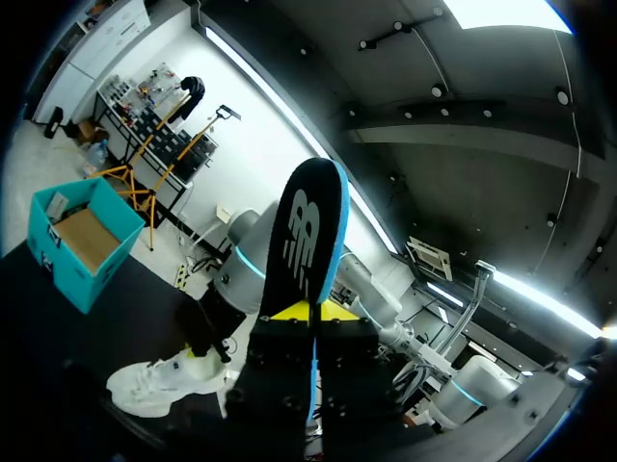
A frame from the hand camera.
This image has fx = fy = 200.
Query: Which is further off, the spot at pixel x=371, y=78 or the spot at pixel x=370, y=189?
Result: the spot at pixel x=370, y=189
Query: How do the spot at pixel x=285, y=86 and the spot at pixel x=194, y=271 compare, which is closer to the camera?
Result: the spot at pixel x=194, y=271
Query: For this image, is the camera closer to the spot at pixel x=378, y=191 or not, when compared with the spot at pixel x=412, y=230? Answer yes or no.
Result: yes
